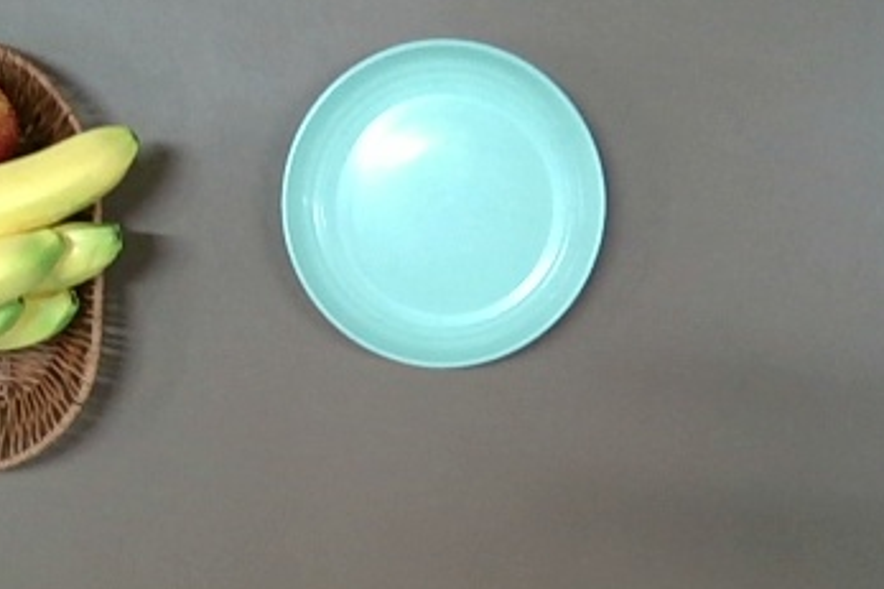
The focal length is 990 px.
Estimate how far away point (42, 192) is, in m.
0.57
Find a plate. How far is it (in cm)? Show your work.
Pixel: (442, 189)
Endpoints: (444, 39), (444, 365)
Size in the image = 365 − 39 = 326 px
Physical size ≈ 20.0 cm
Distance from the camera = focal length × physical size / size in the image = 990 × 20.0 / 326 = 60.7 cm
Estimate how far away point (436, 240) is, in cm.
63.1
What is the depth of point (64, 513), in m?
0.69
